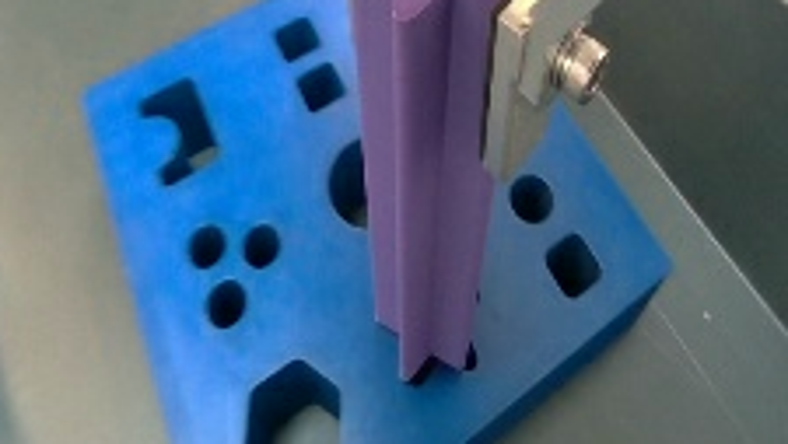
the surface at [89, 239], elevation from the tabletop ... 0 centimetres.
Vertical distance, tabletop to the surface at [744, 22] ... 8 centimetres.
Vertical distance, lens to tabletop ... 28 centimetres.
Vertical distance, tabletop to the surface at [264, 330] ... 5 centimetres.
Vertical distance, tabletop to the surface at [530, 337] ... 5 centimetres.
